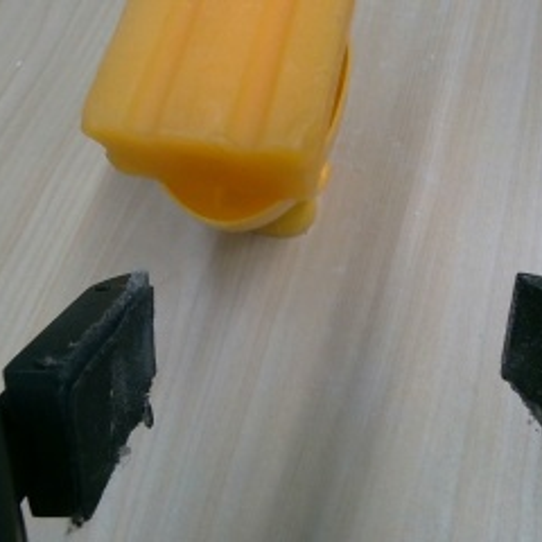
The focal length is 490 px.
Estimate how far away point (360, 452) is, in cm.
18.6
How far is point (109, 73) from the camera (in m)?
0.146
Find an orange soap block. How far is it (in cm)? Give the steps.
Pixel: (215, 105)
Edges: (88, 95), (337, 120)
Size in pixels = √((337 - 88)² + (120 - 95)²) = 250 px
Real size ≈ 7.4 cm
Depth = focal length × real size / size in pixels = 490 × 7.4 / 250 = 14.5 cm
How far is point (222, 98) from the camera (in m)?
0.140
